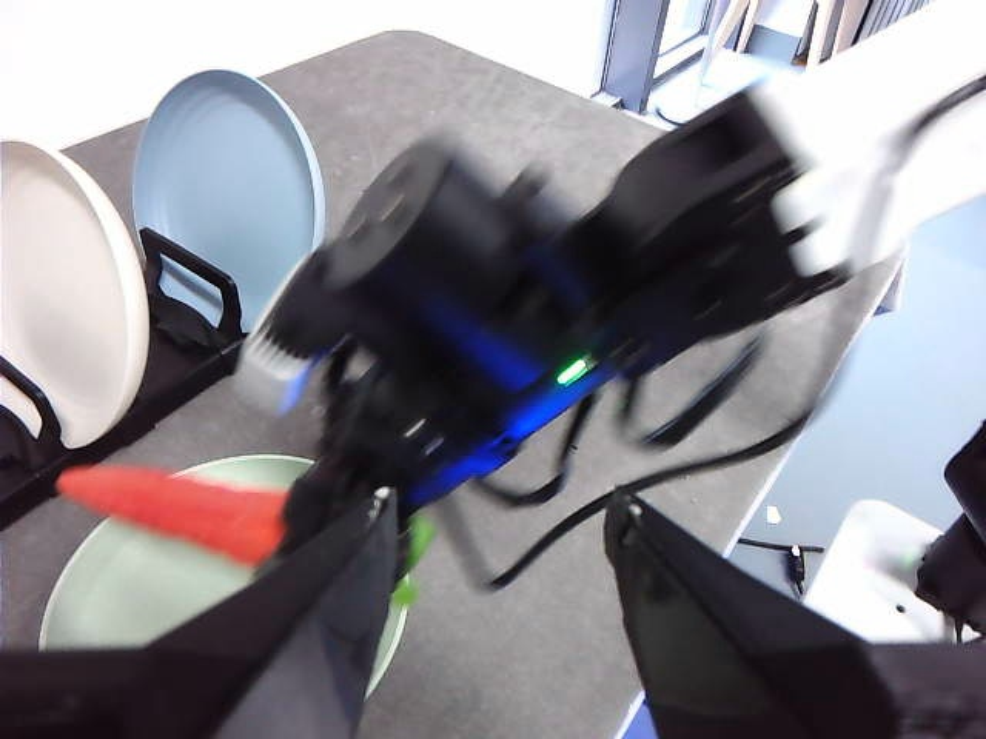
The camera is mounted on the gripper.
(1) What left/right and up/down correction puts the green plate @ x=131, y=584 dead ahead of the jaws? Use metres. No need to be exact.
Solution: Left: 0.22 m and down: 0.19 m.
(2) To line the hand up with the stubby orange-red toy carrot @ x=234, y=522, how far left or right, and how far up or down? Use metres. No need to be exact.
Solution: Left: 0.10 m and down: 0.08 m.
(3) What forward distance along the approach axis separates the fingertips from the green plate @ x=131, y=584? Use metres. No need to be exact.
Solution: Around 0.23 m.
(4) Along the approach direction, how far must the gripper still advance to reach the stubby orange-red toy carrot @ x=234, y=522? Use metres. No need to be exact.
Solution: Around 0.12 m.
